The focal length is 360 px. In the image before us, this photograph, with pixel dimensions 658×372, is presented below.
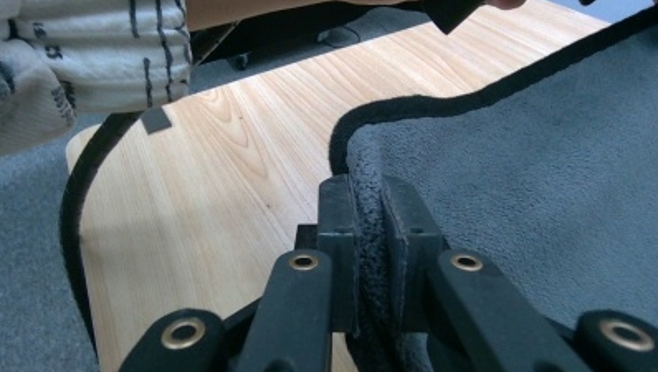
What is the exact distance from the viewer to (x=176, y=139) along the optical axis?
301 millimetres

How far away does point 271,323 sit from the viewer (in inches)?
2.13

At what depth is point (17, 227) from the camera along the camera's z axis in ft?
3.239

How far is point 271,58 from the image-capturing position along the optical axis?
1530 millimetres

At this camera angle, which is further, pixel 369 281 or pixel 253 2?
pixel 253 2

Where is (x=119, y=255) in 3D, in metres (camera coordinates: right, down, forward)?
(-0.131, 0.044, 0.226)

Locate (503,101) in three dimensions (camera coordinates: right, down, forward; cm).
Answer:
(7.9, -3.8, 16.0)

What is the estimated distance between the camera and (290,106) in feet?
1.083

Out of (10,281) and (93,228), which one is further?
(10,281)

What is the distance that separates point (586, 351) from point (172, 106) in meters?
0.348

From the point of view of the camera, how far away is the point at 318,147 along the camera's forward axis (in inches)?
11.46

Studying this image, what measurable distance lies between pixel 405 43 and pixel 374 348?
0.389 metres

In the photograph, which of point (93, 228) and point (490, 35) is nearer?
point (93, 228)

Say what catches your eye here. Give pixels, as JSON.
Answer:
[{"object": "patterned sleeve", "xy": [81, 50]}]

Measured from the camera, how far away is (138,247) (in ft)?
0.756

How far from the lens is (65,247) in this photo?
0.229 metres

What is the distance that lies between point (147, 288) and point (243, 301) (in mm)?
58

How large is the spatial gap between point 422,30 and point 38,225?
1.111 meters
